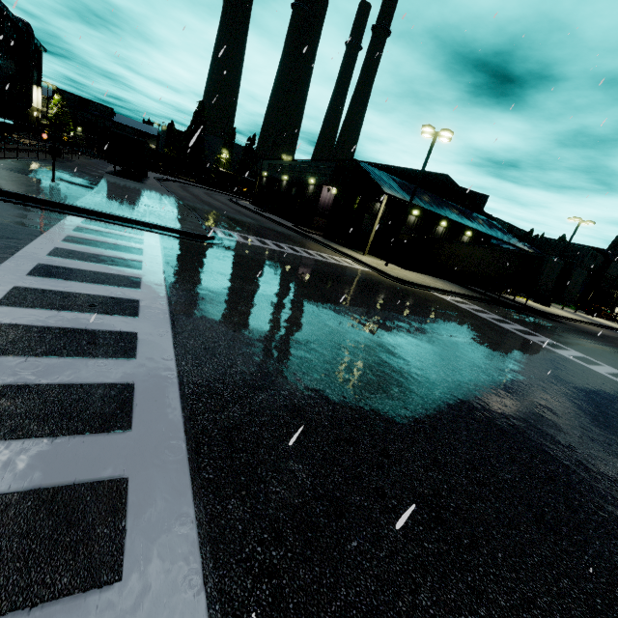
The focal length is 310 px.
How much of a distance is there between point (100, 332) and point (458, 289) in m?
25.0

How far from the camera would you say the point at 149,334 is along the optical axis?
5.08 m

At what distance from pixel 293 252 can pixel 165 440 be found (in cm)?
1587

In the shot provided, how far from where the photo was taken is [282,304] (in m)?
8.60

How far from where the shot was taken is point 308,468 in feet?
11.3

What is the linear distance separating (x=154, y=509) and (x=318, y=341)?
15.4 feet

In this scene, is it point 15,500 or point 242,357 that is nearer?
point 15,500

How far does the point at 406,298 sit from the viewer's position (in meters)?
15.2

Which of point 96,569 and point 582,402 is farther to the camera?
point 582,402

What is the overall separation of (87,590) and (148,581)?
35cm

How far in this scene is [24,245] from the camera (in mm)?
7031

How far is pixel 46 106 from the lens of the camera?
60938 millimetres

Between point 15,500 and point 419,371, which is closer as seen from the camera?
point 15,500

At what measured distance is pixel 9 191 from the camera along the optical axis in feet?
33.6

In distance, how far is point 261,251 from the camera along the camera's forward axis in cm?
1547

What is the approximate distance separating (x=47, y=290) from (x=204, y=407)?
13.0ft

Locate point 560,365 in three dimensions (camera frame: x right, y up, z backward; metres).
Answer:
(9.57, -2.15, -11.75)

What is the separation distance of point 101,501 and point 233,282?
23.3 ft

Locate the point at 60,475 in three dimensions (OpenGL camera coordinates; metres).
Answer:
(-2.09, -1.40, -2.60)

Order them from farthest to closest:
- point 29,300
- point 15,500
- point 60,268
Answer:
point 60,268 → point 29,300 → point 15,500

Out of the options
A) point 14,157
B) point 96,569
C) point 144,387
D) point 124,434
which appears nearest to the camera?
point 96,569

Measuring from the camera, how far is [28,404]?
3.15 metres

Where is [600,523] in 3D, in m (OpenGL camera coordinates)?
(3.81, -2.81, -4.04)
